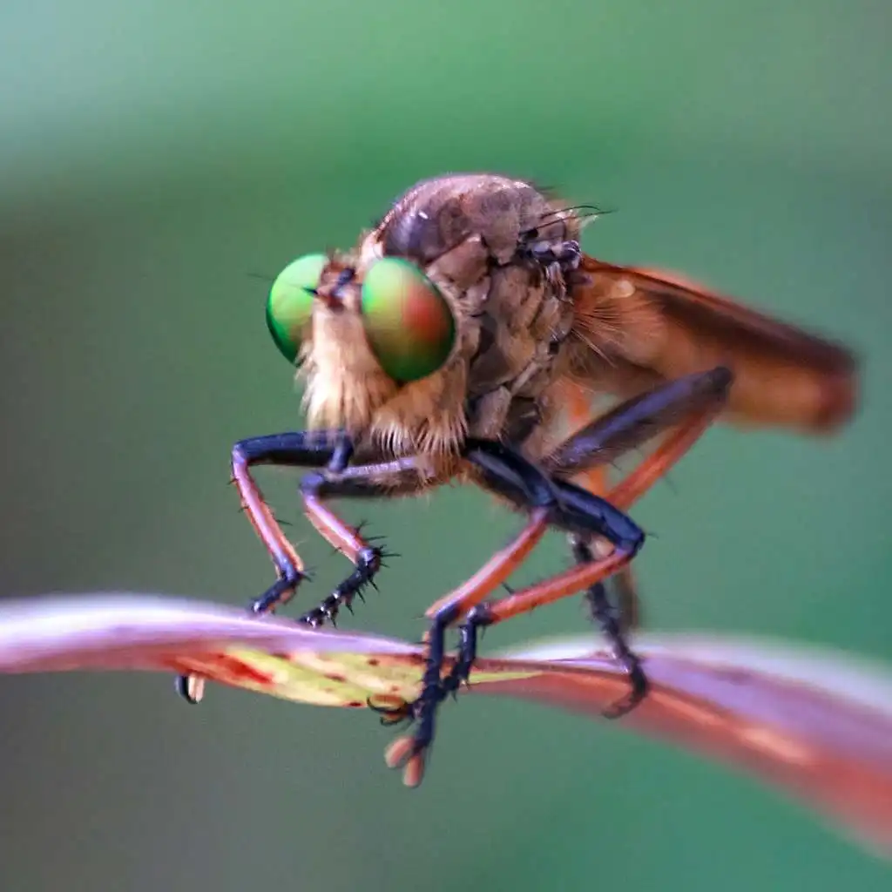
The camera depth at the robber fly at pixel (500, 398) is 0.028 metres.
